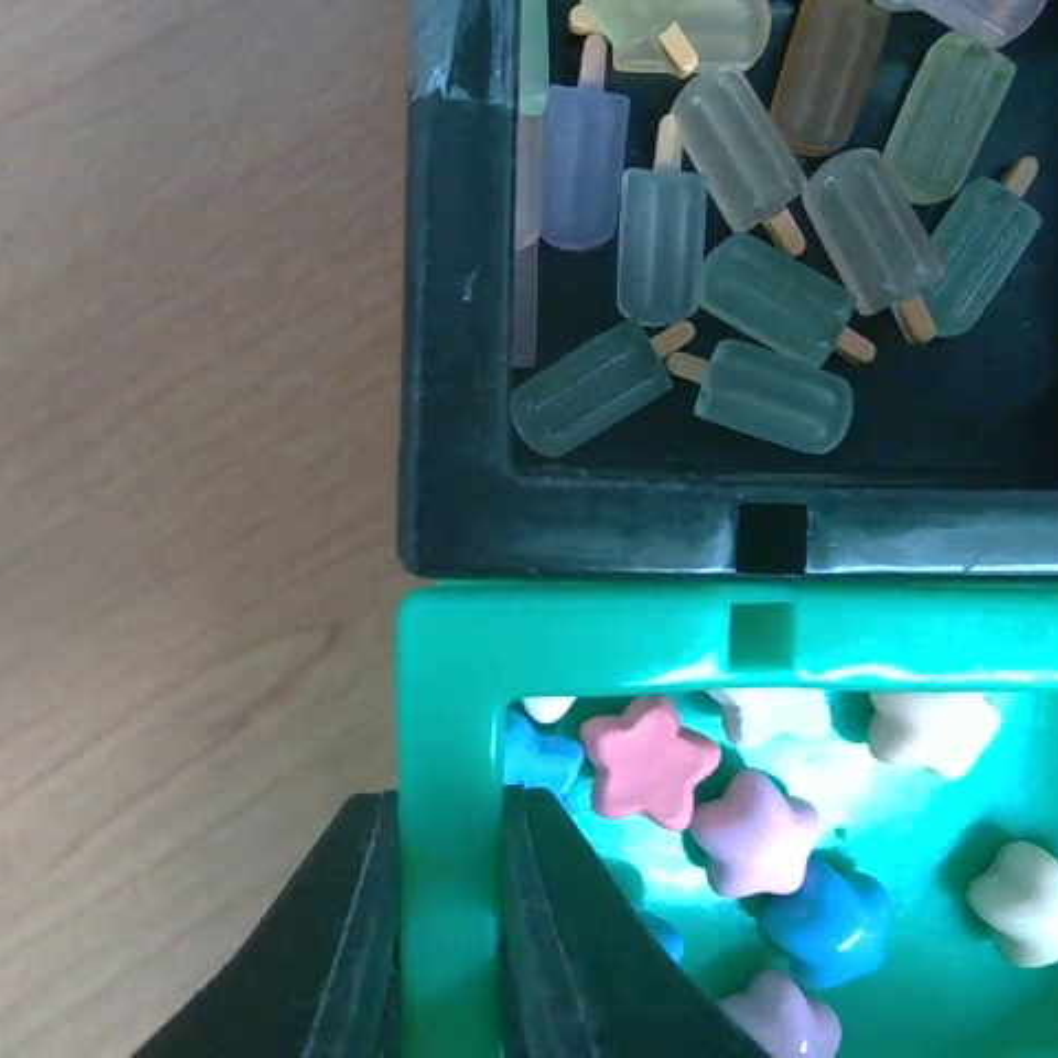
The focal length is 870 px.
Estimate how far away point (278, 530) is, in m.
0.156
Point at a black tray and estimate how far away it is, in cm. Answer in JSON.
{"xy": [999, 452], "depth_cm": 16.4}
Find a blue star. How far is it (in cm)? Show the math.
Pixel: (829, 926)
Edges: (792, 966), (874, 880)
Apparent size = √((874 − 792)² + (966 − 880)²) = 119 px
True size ≈ 2.2 cm
Depth = focal length × true size ÷ apparent size = 870 × 2.2 ÷ 119 = 16.1 cm
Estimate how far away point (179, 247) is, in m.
0.149
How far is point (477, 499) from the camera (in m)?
0.079
